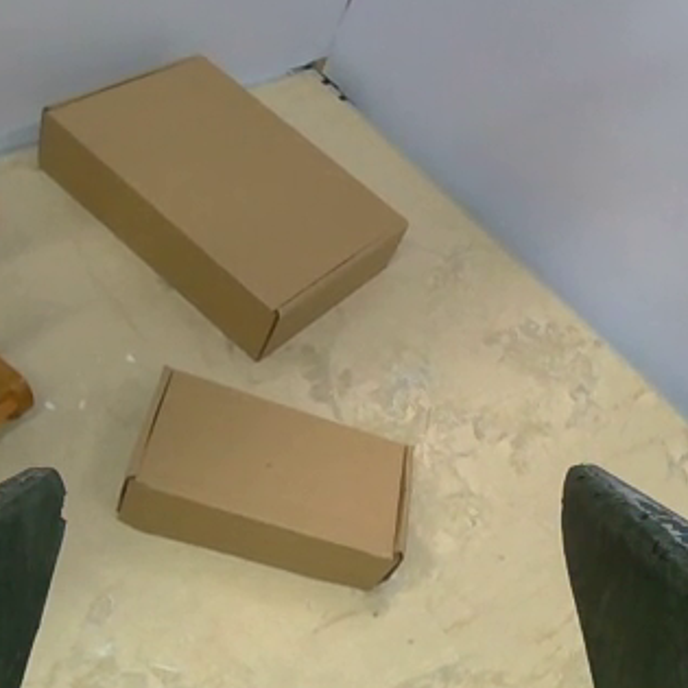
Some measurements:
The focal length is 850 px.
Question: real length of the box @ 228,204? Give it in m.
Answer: 0.265m.

